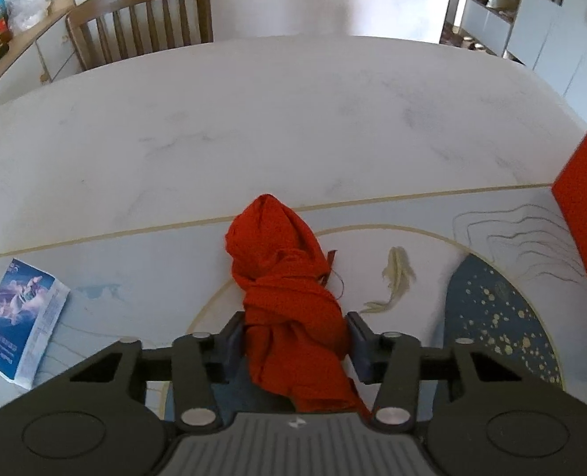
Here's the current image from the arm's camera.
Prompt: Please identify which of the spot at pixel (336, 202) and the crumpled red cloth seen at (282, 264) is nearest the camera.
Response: crumpled red cloth seen at (282, 264)

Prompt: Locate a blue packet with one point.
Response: (21, 322)

